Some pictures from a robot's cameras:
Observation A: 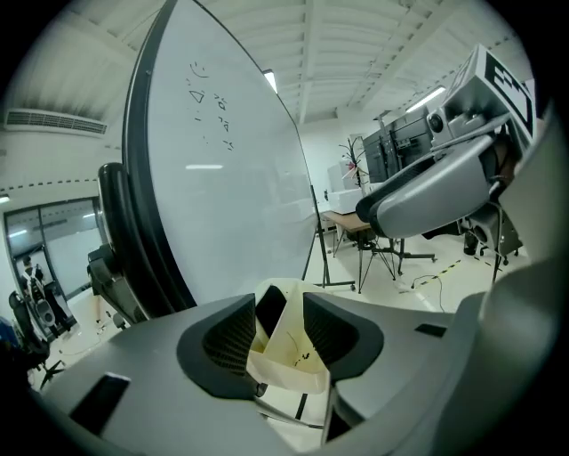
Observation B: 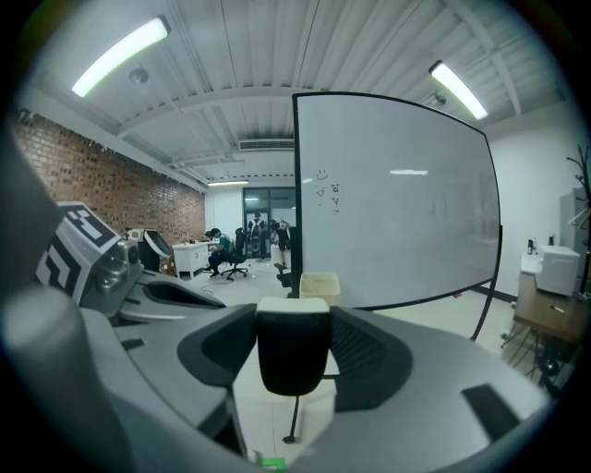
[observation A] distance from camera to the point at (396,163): 1168 millimeters.
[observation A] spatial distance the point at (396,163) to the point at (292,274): 1731 millimeters.
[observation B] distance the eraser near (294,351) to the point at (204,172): 4271 millimeters.
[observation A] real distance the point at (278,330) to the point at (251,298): 65 millimeters.
